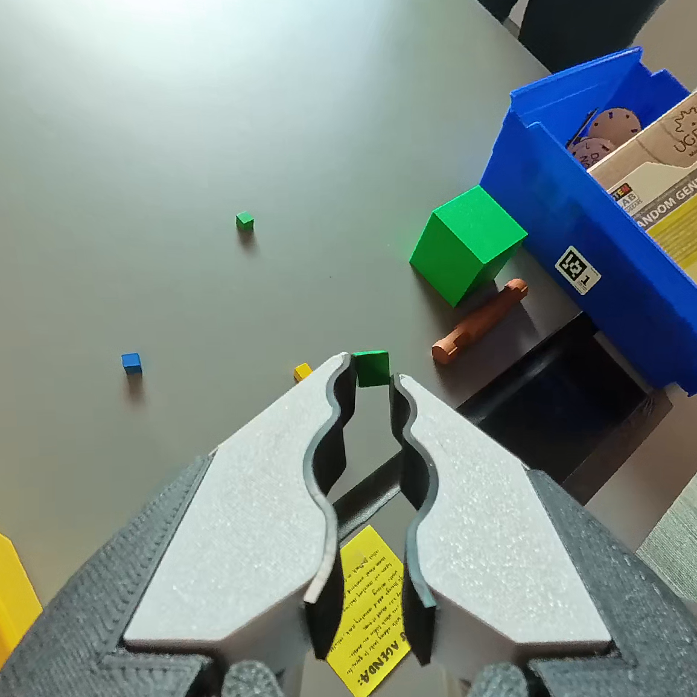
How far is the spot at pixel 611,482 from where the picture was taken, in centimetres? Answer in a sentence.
The range from the camera to the spot at pixel 611,482 is 38.1 cm.
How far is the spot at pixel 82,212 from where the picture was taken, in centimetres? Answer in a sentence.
The range from the camera to the spot at pixel 82,212 is 40.8 cm.
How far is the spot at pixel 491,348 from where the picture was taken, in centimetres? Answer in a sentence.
The range from the camera to the spot at pixel 491,348 is 42.5 cm.
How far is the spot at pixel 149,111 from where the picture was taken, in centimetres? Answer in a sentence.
The range from the camera to the spot at pixel 149,111 is 47.6 cm.
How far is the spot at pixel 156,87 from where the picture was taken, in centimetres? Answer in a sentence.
The range from the camera to the spot at pixel 156,87 is 49.1 cm.
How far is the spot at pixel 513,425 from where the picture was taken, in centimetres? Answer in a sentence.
The range from the camera to the spot at pixel 513,425 is 39.0 cm.
